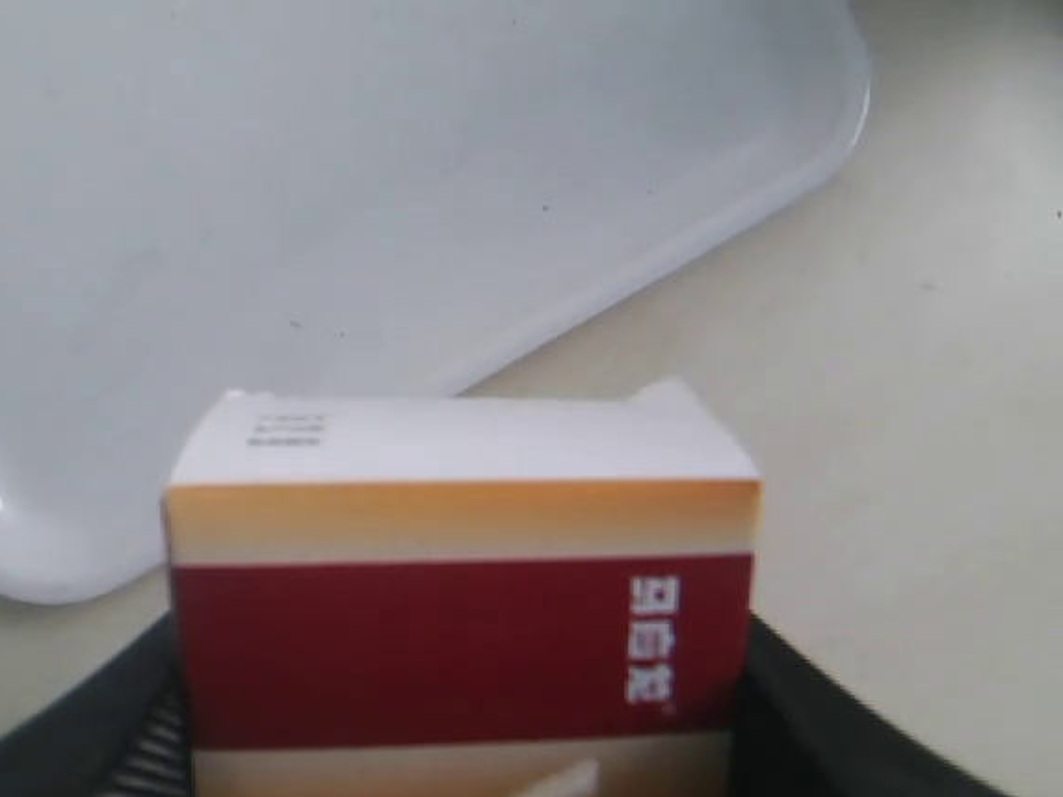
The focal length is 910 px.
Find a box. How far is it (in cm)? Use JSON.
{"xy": [459, 634], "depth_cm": 9.0}
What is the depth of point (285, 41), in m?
0.232
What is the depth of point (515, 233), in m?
0.237
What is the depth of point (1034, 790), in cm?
25.1
